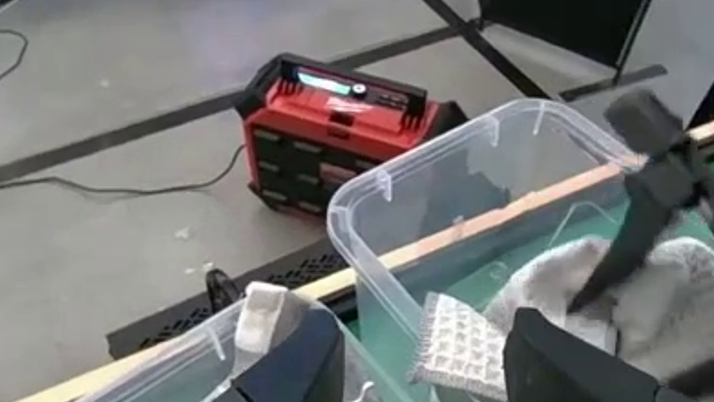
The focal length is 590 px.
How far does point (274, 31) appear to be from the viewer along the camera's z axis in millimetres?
2202

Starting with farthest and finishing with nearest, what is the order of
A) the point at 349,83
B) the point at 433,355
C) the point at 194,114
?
the point at 194,114, the point at 349,83, the point at 433,355

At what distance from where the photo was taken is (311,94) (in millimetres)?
1353

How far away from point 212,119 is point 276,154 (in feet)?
1.745

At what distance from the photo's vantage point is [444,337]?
0.269 meters

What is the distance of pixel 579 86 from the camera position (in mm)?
2024

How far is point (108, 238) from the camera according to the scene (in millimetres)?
1555

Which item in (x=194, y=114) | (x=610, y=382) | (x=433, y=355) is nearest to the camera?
(x=610, y=382)

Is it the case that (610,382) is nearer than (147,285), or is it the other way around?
(610,382)

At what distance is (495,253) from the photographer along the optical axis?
1.534ft

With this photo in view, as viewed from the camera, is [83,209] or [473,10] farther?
[473,10]

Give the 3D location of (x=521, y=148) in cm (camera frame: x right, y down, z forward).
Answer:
(11.3, -3.5, 40.8)

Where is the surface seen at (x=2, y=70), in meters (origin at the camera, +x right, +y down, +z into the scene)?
(-1.189, -0.436, 2.020)

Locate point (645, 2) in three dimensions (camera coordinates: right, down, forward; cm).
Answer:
(89.8, -61.5, 185.4)

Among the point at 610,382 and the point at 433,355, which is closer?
the point at 610,382

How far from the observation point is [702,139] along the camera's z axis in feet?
1.892

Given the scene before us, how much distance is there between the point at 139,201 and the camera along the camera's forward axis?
1644 millimetres

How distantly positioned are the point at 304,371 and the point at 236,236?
152.2 centimetres

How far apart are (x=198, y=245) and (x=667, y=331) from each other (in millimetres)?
1366

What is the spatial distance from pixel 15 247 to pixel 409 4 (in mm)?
1619

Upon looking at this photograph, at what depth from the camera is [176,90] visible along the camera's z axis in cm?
196.5

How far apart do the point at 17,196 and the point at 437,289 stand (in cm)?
155.8

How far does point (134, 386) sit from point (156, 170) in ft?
5.114
